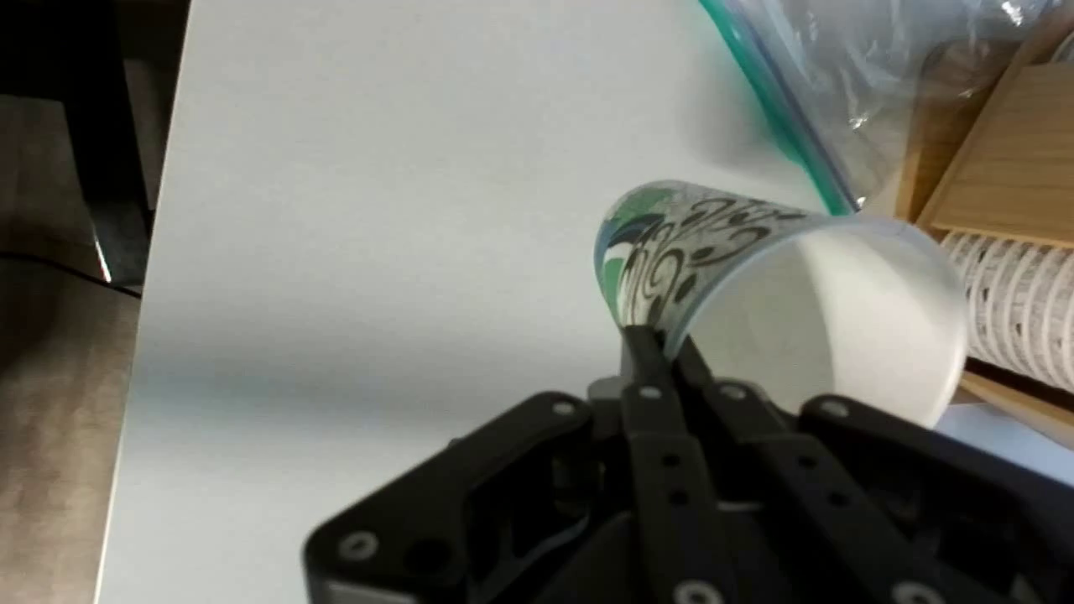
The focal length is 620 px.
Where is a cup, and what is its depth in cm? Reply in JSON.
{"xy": [815, 300], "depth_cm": 19.9}
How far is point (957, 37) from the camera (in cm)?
32.8
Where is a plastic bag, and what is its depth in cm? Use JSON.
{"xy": [833, 55], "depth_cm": 32.0}
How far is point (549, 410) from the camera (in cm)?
11.8
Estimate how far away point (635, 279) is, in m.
0.187
